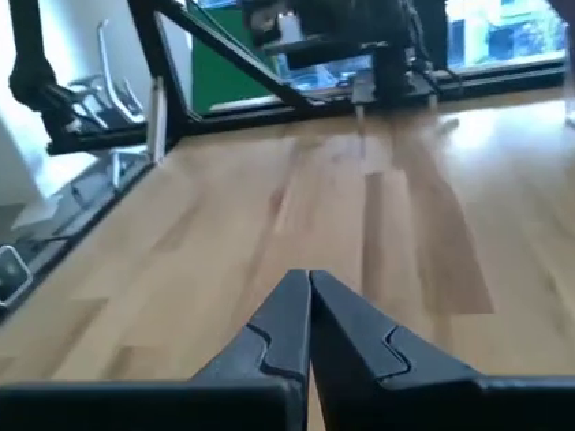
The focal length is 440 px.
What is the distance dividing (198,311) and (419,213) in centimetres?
21.5

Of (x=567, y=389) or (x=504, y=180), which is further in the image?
(x=504, y=180)

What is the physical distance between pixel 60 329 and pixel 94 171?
11.769 feet

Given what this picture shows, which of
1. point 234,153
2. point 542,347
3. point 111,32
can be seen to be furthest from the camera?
point 111,32

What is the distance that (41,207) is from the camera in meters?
3.197

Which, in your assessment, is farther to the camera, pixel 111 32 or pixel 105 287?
pixel 111 32

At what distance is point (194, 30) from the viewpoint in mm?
674

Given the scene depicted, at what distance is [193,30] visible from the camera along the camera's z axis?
0.674 meters

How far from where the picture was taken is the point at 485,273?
32.2 cm

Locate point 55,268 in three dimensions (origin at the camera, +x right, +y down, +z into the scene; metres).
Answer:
(-0.241, 0.054, 0.448)

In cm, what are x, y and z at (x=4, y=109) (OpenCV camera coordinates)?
(-197.3, -73.8, 298.4)

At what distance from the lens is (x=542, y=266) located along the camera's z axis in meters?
0.316

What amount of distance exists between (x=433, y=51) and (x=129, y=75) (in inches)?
119.46

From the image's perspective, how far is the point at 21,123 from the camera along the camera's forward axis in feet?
10.175

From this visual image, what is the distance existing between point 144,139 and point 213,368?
0.785 meters

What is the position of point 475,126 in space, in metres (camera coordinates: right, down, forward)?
(0.233, -0.111, 0.558)

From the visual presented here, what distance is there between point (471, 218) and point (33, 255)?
42.0 centimetres

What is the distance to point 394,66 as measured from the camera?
26.08 inches

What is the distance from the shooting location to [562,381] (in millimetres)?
37

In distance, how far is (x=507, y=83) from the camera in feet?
2.073

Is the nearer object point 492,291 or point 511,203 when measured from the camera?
point 492,291

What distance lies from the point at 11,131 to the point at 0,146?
160mm

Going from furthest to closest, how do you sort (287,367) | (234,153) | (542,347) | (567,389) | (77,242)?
(234,153), (77,242), (542,347), (287,367), (567,389)
